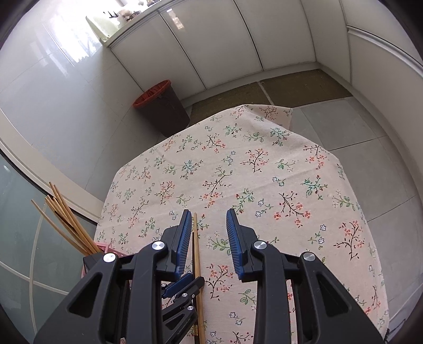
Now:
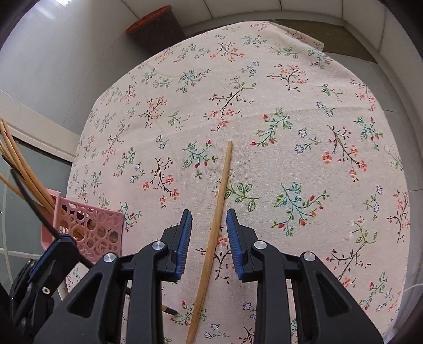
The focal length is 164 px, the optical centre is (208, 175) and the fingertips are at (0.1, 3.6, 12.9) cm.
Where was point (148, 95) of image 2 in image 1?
[161, 179]
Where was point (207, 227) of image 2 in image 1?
[204, 266]
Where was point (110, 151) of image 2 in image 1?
[135, 219]
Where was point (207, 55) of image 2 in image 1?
[200, 147]
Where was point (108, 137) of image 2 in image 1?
[131, 208]
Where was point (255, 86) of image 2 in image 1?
[232, 173]
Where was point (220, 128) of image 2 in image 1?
[210, 206]
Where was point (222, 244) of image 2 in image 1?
[213, 275]
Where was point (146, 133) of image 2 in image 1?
[161, 208]
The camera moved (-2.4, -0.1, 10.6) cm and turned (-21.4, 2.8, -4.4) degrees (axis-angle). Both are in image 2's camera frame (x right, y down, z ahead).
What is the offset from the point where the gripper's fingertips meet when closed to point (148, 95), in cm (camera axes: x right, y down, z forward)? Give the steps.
In image 1: (161, 179)
Lens distortion: too large to triangulate
Estimated depth ≈ 23.9 cm
Right of the camera ≈ -10.1 cm
Down from the camera ≈ -13.4 cm
From the fingertips = (right, down, depth) - fingertips = (-10.1, -13.4, 23.9) - (0.1, 3.6, 12.9) = (-10.2, -17.0, 11.0) cm
Between the fingers? no
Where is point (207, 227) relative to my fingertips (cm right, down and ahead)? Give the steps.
In image 1: (204, 266)
Lens distortion: too large to triangulate
Estimated depth ≈ 14.9 cm
Right of the camera ≈ -0.1 cm
Down from the camera ≈ 5.0 cm
From the fingertips = (right, down, depth) - fingertips = (-0.1, 5.0, 14.9) - (0.1, 3.6, 12.9) = (-0.2, 1.4, 2.0) cm
Between the fingers? no
